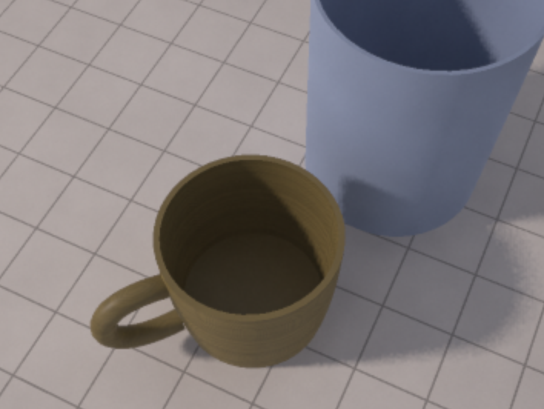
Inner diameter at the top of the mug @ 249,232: 69 millimeters
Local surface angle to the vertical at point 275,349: 5°
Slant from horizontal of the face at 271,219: 85°
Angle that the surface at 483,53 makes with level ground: 89°
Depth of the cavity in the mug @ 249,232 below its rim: 54 millimeters
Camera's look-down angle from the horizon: 57°
